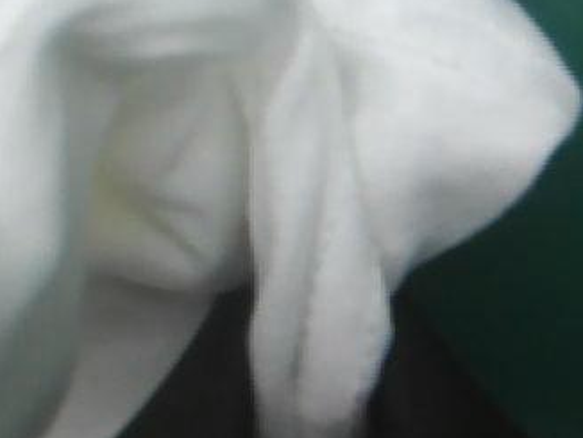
Give me the range from the camera to point (x=539, y=95). Tell me briefly.
It's about 9.9 centimetres away.
I need the actual distance from point (x=154, y=79) to point (x=539, y=95), not the on-screen one. Tell me briefly.
Around 4.5 centimetres, point to point.
What is the true 3D distance from point (x=224, y=199) to point (x=510, y=363)? Tell me briefly.
Around 4.3 centimetres, point to point.
Could you work out the distance between point (x=523, y=219) and point (x=165, y=356)? Tell me briefly.
It comes to 5.2 centimetres.
7 centimetres — is point (x=154, y=79) closer than that to the camera?
Nope.
How far into the scene is point (x=224, y=199), counting from the camera? Tell me briefly.
Maybe 10.8 centimetres.
What distance separates point (x=458, y=8) from the camera? Tell me briefly.
I'd say 9.9 centimetres.
Is point (x=523, y=219) out past 7.7 centimetres from the camera?
Yep.
